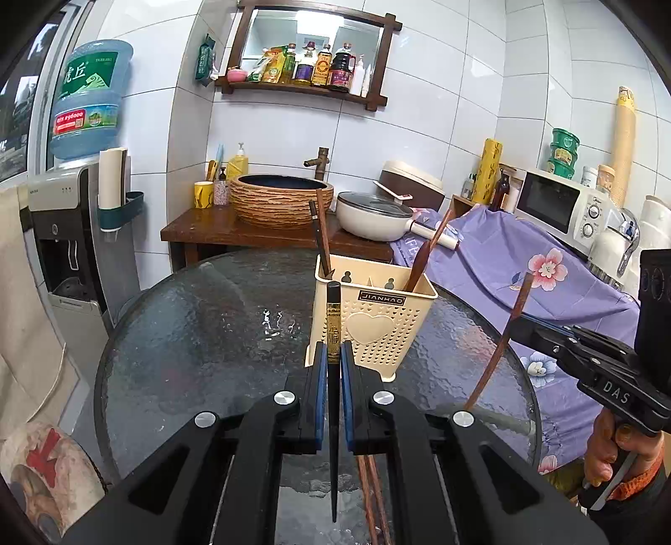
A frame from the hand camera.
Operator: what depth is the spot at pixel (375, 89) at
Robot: about 91.5 cm
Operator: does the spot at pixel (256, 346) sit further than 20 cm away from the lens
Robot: yes
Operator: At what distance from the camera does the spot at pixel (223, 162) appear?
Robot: about 101.5 cm
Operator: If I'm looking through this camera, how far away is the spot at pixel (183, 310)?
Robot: about 40.4 cm
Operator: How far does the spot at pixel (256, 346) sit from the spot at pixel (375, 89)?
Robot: about 114.9 cm
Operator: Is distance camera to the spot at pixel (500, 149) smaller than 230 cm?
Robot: yes
